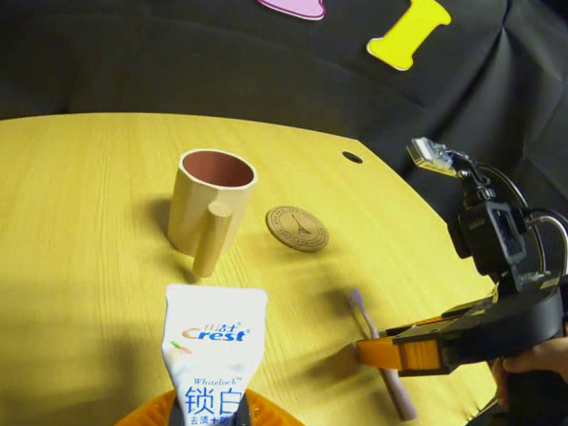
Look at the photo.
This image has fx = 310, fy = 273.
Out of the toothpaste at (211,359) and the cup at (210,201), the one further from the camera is the cup.
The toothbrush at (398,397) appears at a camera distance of 0.246 metres.
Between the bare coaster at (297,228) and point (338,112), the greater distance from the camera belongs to point (338,112).
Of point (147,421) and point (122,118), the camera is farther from point (122,118).
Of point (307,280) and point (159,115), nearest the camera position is point (307,280).
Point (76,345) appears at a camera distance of 0.182 metres.
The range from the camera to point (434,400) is 0.266 metres.
